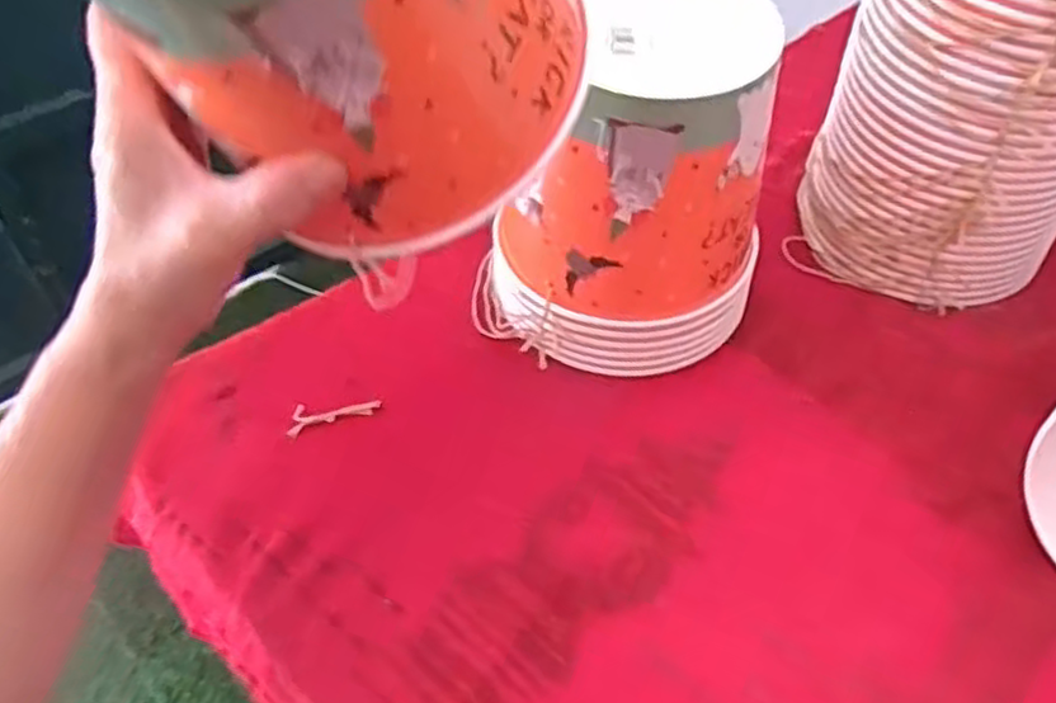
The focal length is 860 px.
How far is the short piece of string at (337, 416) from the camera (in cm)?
50.7
